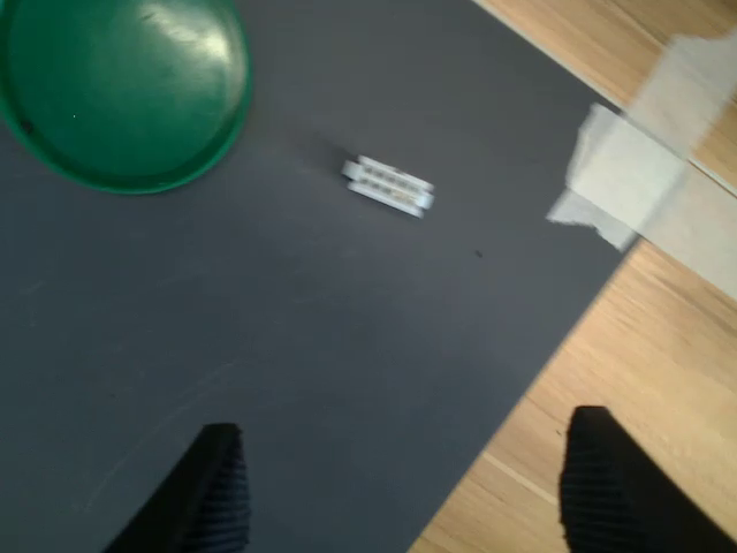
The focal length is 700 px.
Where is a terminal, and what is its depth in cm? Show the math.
Position in the image: (388, 186)
Opposite edges: (380, 202), (394, 168)
Size in the image = √((394 - 380)² + (202 - 168)²) = 37 px
Real size ≈ 1.3 cm
Distance from the camera = focal length × real size / size in the image = 700 × 1.3 / 37 = 24.6 cm
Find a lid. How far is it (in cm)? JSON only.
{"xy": [127, 86], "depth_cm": 23.9}
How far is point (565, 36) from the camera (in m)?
0.251
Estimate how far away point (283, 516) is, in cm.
27.3
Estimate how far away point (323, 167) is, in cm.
25.0
